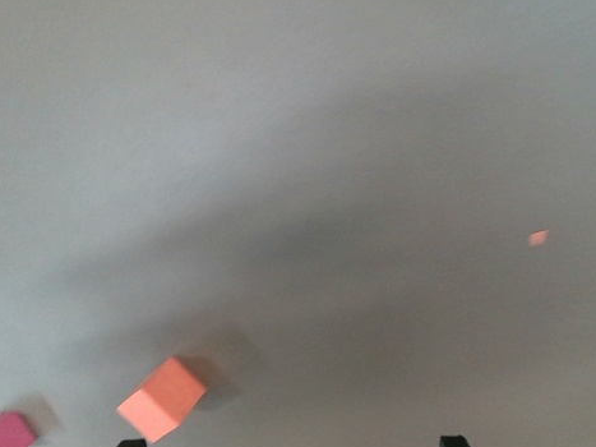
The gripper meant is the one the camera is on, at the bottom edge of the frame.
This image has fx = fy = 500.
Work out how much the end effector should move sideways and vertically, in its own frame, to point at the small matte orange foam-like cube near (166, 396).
16.7 cm left / 13.5 cm down
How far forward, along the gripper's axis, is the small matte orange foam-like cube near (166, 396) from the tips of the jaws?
around 38.0 cm
